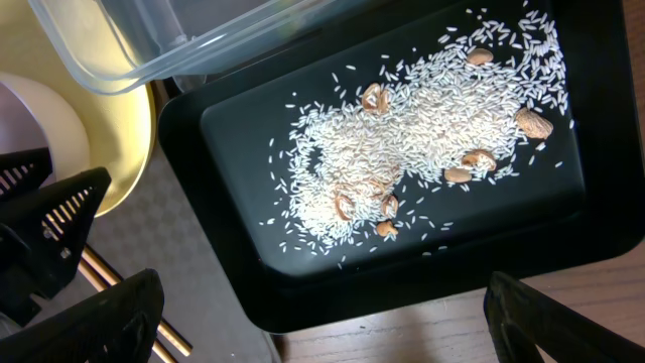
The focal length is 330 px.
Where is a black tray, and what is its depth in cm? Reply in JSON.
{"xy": [554, 221], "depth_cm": 23.7}
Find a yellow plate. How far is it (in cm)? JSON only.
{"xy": [117, 116], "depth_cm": 25.4}
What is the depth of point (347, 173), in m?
0.24
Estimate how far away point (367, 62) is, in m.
0.22
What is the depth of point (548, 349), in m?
0.07
